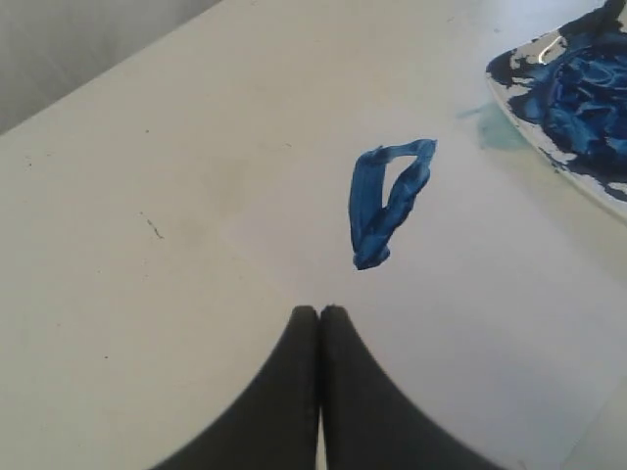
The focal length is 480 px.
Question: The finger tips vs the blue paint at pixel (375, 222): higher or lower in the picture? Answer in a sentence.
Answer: The finger tips are lower in the picture.

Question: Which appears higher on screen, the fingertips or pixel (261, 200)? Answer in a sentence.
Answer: Pixel (261, 200) is higher in the camera image.

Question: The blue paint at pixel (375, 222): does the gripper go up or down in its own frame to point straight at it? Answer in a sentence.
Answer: In the gripper frame, the vertical direction toward the blue paint at pixel (375, 222) is down.

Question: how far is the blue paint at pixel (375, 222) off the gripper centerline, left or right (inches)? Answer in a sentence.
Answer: The side offset from the fingertips to the blue paint at pixel (375, 222) works out to 2.0 inches to the right.

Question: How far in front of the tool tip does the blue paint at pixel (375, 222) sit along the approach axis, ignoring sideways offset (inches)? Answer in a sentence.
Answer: The forward distance from the fingertips along the approach axis to the blue paint at pixel (375, 222) is 10.3 inches.

